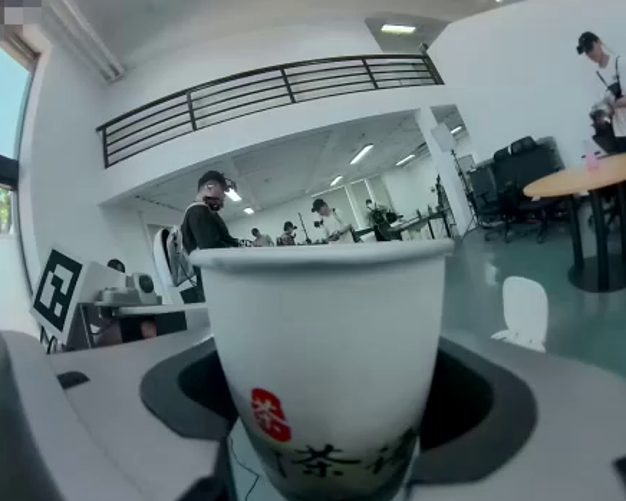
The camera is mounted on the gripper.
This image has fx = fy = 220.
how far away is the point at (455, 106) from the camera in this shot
The camera sees the point at (455, 106) at a depth of 314 cm.
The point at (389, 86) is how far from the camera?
The estimated depth of the point at (389, 86) from the camera is 286 cm.
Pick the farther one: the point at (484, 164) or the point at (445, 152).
As for the point at (484, 164) and the point at (445, 152), the farther away is the point at (445, 152).
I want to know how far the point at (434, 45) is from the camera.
The camera depth at the point at (434, 45) is 264 cm.
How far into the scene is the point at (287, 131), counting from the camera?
From the viewpoint of this photo, the point at (287, 131) is 267 cm away.
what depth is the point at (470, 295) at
From where the picture was taken, the point at (470, 295) is about 161 cm away.
